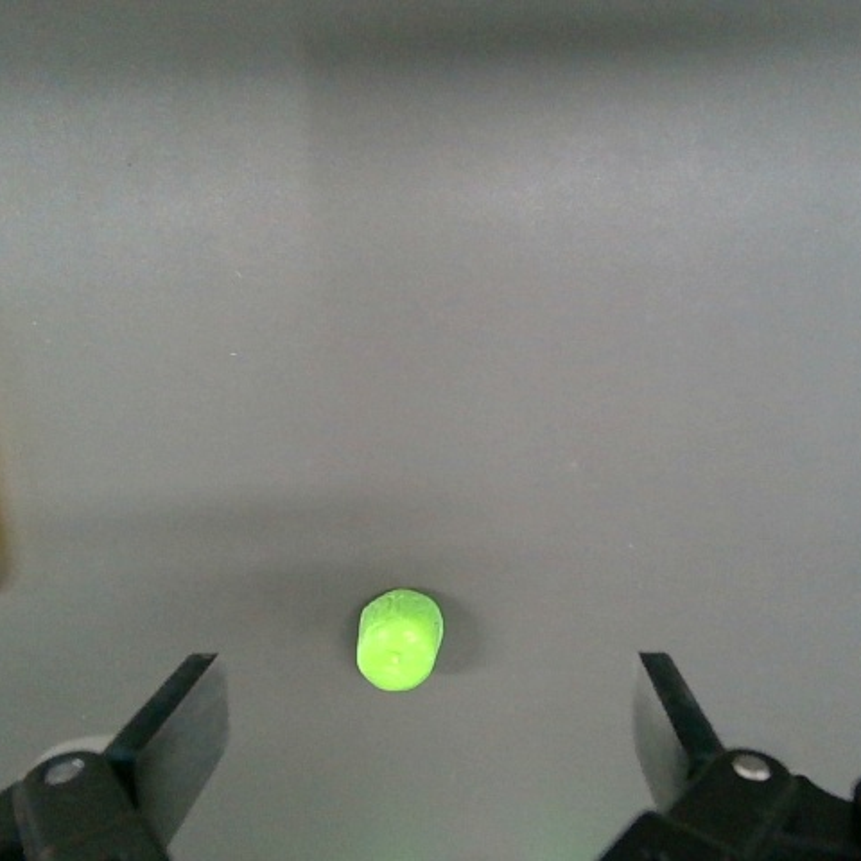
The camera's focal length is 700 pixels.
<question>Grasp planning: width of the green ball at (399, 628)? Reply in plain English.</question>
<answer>Somewhere near 6.5 cm.</answer>
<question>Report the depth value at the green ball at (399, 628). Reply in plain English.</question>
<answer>That's 55.0 cm.</answer>
